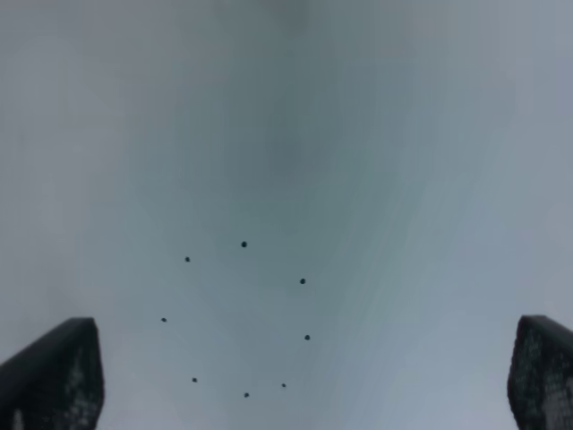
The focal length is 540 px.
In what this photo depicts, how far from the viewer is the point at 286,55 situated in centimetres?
26.0

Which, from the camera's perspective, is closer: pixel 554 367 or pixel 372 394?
pixel 554 367

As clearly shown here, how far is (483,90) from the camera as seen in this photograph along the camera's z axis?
25.7cm

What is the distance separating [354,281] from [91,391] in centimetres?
17.8

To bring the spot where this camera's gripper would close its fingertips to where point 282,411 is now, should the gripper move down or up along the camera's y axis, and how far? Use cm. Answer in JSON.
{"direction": "down", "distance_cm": 7.2}

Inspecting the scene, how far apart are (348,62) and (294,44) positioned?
0.03 m

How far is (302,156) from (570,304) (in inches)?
5.96

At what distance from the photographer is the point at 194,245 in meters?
0.28

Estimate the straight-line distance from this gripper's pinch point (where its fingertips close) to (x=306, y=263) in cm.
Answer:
15.5

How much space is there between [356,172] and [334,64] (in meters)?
0.05

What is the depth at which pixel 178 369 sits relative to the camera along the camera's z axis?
0.29 metres

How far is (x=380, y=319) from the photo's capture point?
0.907ft

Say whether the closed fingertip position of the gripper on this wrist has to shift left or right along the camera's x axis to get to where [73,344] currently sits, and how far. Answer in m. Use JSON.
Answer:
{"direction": "left", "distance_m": 0.045}

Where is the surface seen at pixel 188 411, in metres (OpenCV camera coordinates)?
(-0.051, 0.103, 0.291)

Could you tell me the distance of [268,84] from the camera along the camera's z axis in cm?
26.3

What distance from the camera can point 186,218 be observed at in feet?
0.90

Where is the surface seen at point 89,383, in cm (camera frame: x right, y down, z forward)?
(-4.0, 3.4, 11.2)

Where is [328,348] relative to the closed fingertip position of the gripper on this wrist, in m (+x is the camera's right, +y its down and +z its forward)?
(0.018, 0.037, 0.161)

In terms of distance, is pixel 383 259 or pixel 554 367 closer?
pixel 554 367

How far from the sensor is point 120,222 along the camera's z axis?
27.8 cm

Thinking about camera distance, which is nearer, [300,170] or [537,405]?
[537,405]

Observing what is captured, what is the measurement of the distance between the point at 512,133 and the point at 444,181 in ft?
0.12

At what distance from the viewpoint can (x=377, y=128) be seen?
0.26 metres

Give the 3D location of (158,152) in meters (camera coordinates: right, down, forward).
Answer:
(-0.063, -0.033, 0.271)

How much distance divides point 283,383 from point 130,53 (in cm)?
18.4
